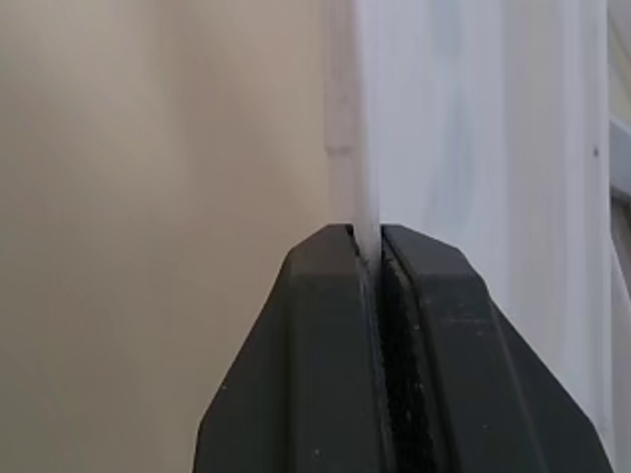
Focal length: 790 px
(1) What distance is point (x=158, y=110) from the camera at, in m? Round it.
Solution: 0.17
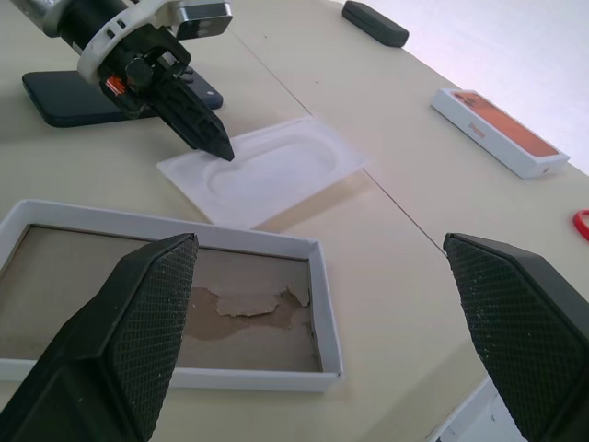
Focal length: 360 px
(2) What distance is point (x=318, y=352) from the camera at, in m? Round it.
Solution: 0.22
